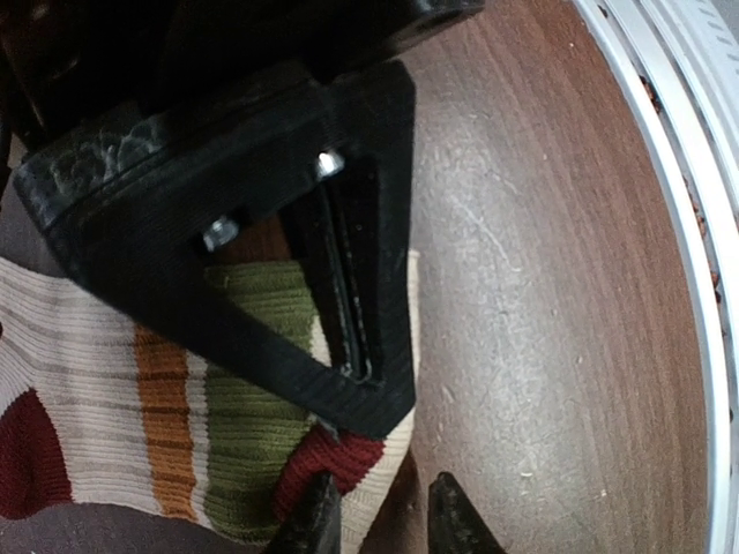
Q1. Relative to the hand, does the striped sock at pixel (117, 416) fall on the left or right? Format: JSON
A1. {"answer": "left"}

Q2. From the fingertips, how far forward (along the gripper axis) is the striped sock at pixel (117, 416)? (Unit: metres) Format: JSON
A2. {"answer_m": 0.010}

